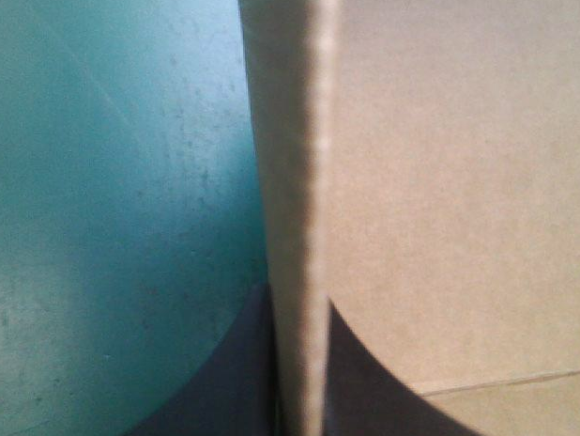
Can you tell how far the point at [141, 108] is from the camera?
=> 27.1cm.
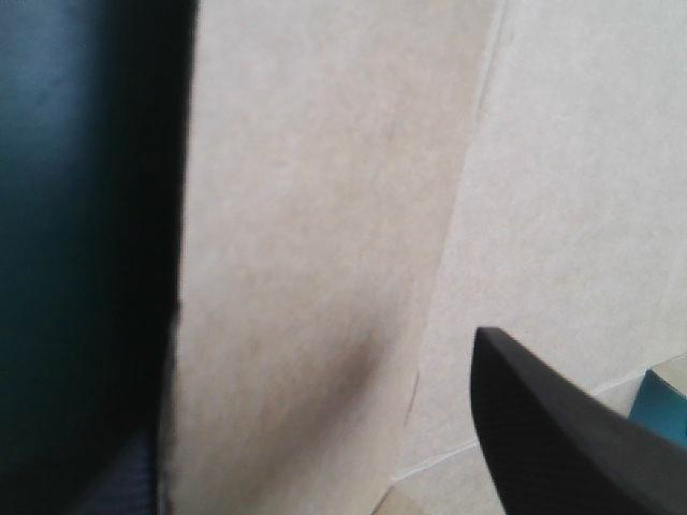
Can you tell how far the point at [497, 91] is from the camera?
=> 14.5cm.
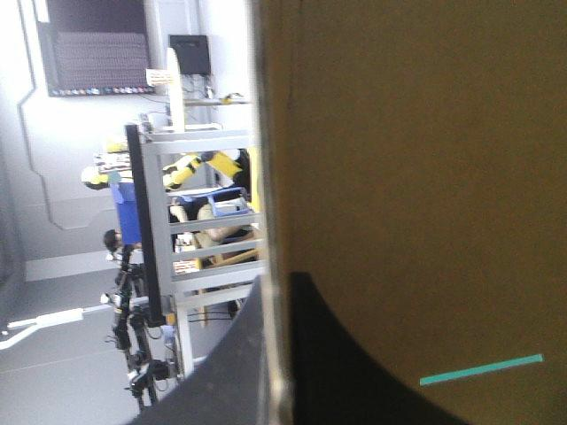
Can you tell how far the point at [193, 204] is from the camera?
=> 338.7cm.
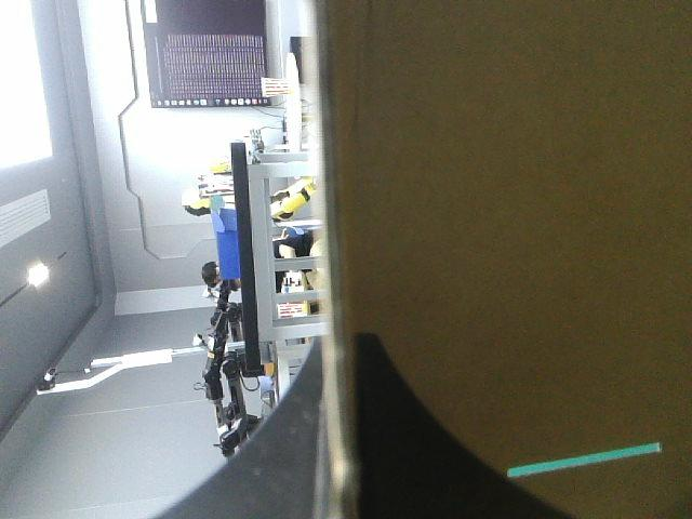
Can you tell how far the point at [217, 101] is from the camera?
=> 398.3cm.
